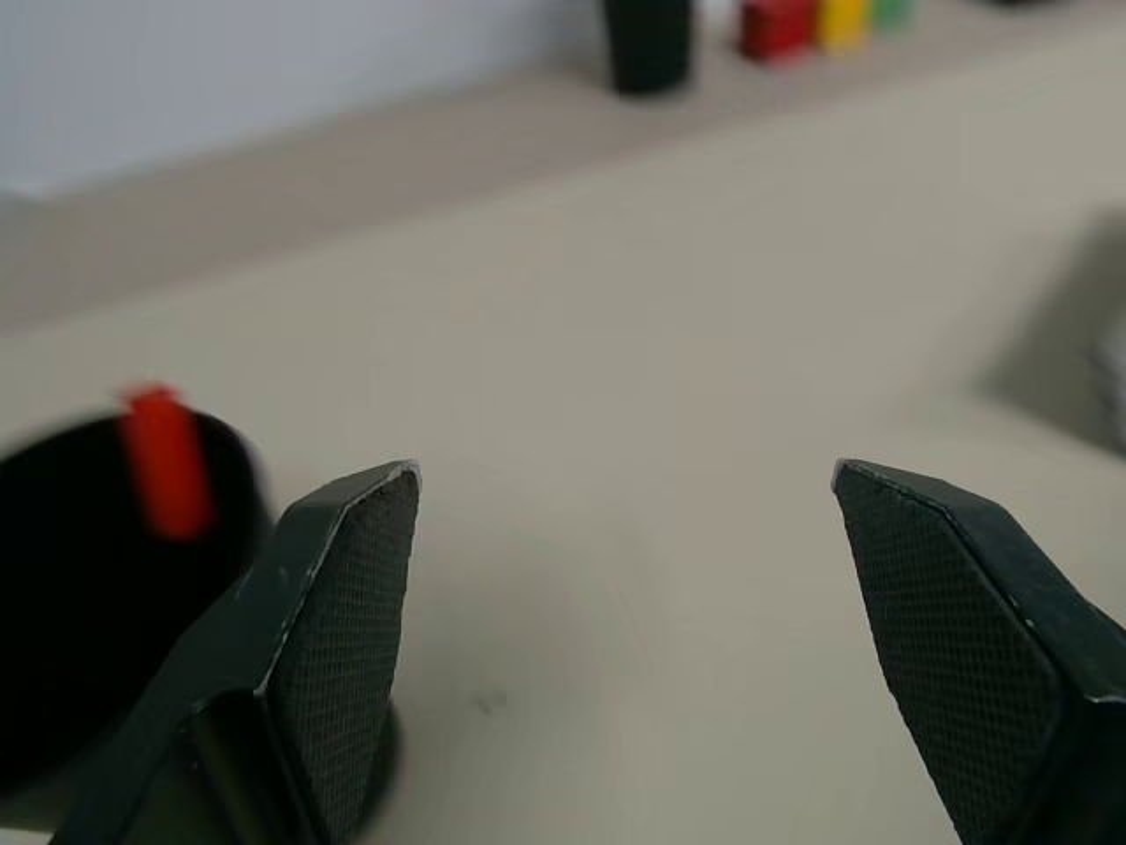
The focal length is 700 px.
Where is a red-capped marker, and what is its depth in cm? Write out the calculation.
Location: (168, 463)
Edge pixels: (151, 385), (182, 539)
Apparent size = √((182 - 151)² + (539 - 385)²) = 157 px
Real size ≈ 3.2 cm
Distance = focal length · real size / apparent size = 700 · 3.2 / 157 = 14.3 cm
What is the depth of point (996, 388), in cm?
25.5
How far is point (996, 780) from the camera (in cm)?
6.5
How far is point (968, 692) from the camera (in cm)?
7.0
